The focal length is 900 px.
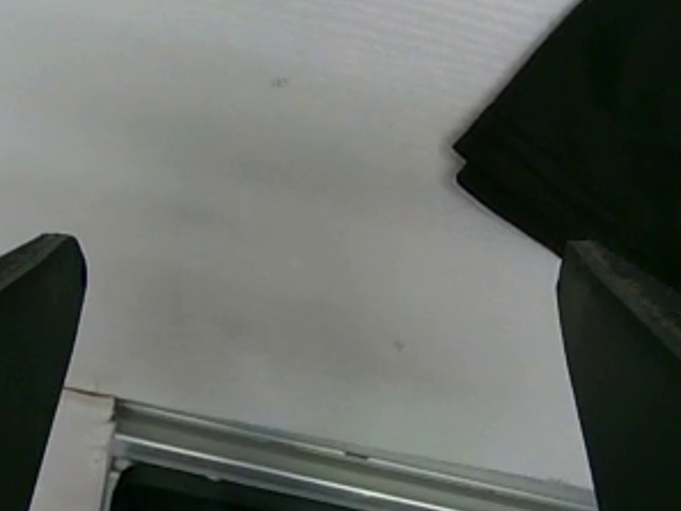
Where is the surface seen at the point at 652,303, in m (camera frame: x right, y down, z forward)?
(0.039, 0.006, 0.112)

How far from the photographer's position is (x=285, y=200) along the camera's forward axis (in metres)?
0.31

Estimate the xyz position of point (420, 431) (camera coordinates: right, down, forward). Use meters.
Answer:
(0.030, 0.065, 0.346)

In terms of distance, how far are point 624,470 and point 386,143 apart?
19.0 cm

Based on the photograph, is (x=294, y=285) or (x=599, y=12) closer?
(x=599, y=12)

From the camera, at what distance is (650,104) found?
279 mm

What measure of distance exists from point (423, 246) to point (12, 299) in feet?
0.66

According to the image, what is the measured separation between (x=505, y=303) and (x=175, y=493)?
14.8 centimetres

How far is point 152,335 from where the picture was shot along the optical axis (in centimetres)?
33.3

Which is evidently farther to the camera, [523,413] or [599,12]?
[523,413]

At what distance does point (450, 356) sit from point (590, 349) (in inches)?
7.85

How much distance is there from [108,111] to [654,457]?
232mm

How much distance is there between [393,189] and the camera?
0.30m

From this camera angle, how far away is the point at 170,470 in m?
0.36

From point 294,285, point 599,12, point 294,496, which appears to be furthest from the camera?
point 294,496

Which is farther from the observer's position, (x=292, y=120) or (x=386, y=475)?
(x=386, y=475)

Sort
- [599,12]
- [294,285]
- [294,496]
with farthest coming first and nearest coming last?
[294,496] > [294,285] > [599,12]

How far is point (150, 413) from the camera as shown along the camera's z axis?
1.143 feet

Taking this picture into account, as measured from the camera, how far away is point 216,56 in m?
0.28

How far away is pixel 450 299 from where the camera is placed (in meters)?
0.32

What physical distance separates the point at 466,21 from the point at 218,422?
17.6cm

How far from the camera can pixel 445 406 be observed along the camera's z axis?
340mm

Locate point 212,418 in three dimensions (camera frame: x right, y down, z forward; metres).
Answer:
(-0.048, 0.061, 0.348)
